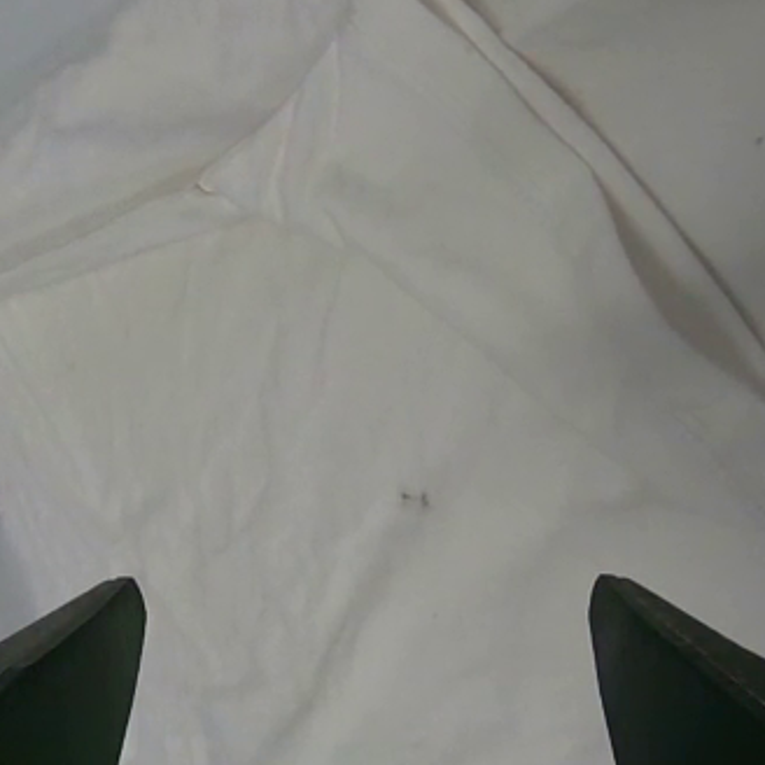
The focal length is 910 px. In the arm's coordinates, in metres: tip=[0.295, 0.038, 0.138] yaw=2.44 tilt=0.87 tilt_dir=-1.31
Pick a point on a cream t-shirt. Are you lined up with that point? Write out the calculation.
Cream t-shirt: at (439, 388)
Where the gripper would land, going straight down: (710, 415)
Error right in the image ≈ -0.091 m
Error up in the image ≈ -0.014 m (measured in the arm's xy plane; from this camera angle, the point appears above the landing spot)
Image right, in the arm's axes = (cos(yaw), sin(yaw)) = (cos(2.44), sin(2.44)) = (-0.764, 0.645)
Image up, in the arm's axes = (-sin(yaw), cos(yaw)) = (-0.645, -0.764)
Move = error right × image right + error up × image up = -0.091 × (-0.764, 0.645) + (-0.014) × (-0.645, -0.764) = (0.079, -0.048) m
Target = tip + move = (0.295, 0.038) + (0.079, -0.048) = (0.374, -0.010) m
Length of the move = √(0.079² + (-0.048)²) = 0.092 m
Lined up (within 0.02 m)? 0.092 ≥ 0.02, so no
